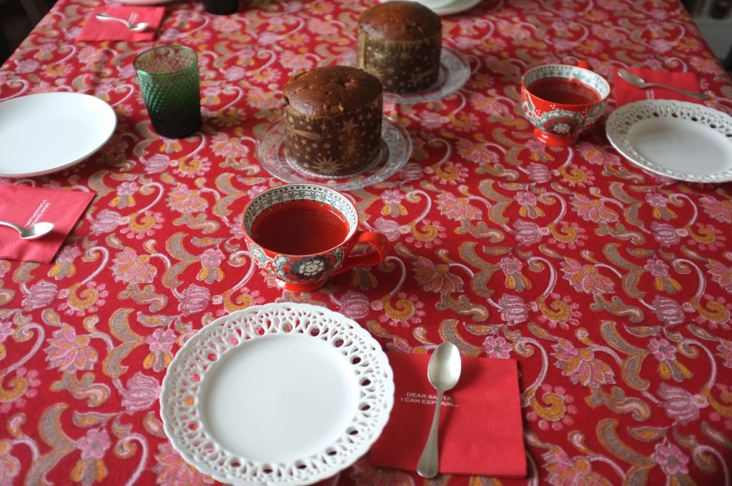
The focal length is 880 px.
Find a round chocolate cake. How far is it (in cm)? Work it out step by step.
Position in the image: (332, 120)
Opposite edges: (325, 174), (339, 66)
Size in pixels = √((339 − 325)² + (174 − 66)²) = 109 px
Physical size ≈ 12.5 cm
Distance = focal length × physical size ÷ size in pixels = 880 × 12.5 ÷ 109 = 100.9 cm
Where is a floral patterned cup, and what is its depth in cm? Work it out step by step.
Position in the image: (306, 235)
Opposite edges: (241, 221), (385, 251)
Size in pixels = √((385 − 241)² + (251 − 221)²) = 147 px
Physical size ≈ 14.7 cm
Distance = focal length × physical size ÷ size in pixels = 880 × 14.7 ÷ 147 = 88.0 cm
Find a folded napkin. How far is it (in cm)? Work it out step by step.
Position in the image: (460, 419)
Opposite edges: (392, 415), (520, 422)
Size in pixels = √((520 − 392)² + (422 − 415)²) = 128 px
Physical size ≈ 11.5 cm
Distance = focal length × physical size ÷ size in pixels = 880 × 11.5 ÷ 128 = 79.1 cm
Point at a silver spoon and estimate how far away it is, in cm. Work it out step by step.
Position in the image: (441, 384)
Opposite edges: (427, 477), (449, 342)
Size in pixels = √((449 − 427)² + (477 − 342)²) = 137 px
Physical size ≈ 12.6 cm
Distance = focal length × physical size ÷ size in pixels = 880 × 12.6 ÷ 137 = 80.9 cm
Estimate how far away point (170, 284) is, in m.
0.903
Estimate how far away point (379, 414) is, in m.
0.768
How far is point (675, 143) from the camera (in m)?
1.071
